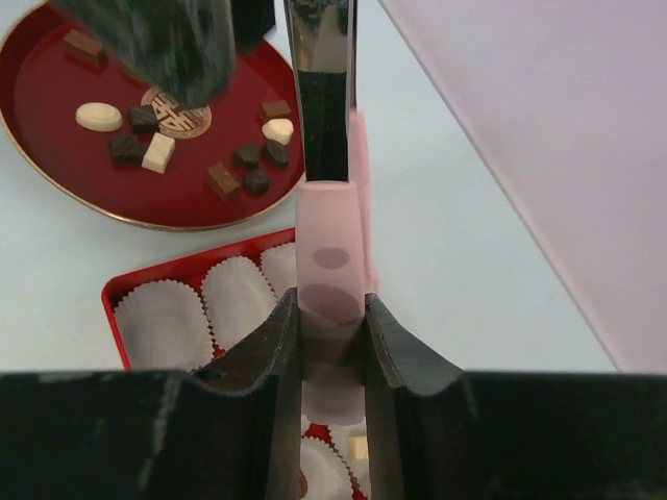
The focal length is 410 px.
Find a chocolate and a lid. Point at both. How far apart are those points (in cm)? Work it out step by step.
Chocolate: at (225, 186), depth ≈ 40.5 cm
Lid: at (554, 85), depth ≈ 53.5 cm
Difference across the image ≈ 42.9 cm
Depth difference = 53.5 − 40.5 = 13.0 cm
Total distance = √(difference across the image² + depth difference²) = √(42.9² + 13.0²) = 44.8 cm
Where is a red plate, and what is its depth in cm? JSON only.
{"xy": [45, 85], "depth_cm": 38.6}
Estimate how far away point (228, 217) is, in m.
0.41
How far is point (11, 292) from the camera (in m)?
0.31
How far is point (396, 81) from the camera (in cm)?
62.0
